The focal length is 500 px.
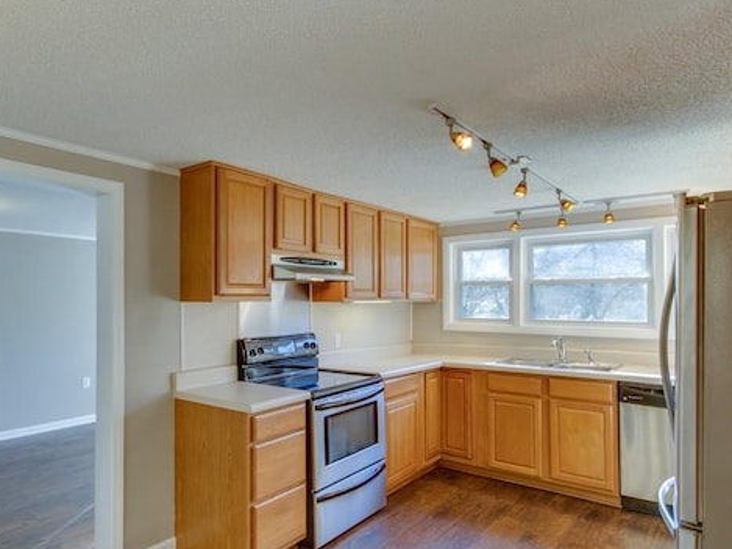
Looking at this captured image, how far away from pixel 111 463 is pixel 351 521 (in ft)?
5.01

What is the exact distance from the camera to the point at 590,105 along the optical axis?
2.16 metres

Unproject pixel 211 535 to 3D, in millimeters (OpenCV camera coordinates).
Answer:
(-846, 1430, 2656)

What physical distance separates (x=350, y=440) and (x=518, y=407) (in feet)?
5.10

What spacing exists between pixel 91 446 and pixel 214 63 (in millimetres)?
4686

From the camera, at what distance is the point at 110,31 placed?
141 centimetres

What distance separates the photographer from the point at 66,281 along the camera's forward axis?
5739 mm

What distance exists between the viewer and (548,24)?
1.50m

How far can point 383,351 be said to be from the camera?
4.85 meters

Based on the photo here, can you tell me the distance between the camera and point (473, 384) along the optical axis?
14.3 feet

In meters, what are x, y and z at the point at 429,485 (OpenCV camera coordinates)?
(0.50, 1.69, 4.06)

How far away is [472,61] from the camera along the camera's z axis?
1.71 metres

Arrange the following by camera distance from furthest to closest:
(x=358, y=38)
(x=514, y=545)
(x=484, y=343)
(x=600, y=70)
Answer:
(x=484, y=343), (x=514, y=545), (x=600, y=70), (x=358, y=38)

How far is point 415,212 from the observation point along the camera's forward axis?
4.59 m

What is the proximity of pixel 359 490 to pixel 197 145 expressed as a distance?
2.36 m

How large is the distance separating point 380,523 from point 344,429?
0.70 metres

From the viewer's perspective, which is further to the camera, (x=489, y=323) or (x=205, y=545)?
(x=489, y=323)

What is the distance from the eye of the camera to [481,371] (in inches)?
170

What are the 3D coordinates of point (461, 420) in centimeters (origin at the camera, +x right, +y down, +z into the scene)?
(80, 125, 440)

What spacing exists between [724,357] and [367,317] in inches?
121

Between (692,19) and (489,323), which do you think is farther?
(489,323)

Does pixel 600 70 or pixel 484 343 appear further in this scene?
pixel 484 343

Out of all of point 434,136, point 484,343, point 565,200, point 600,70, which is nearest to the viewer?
point 600,70
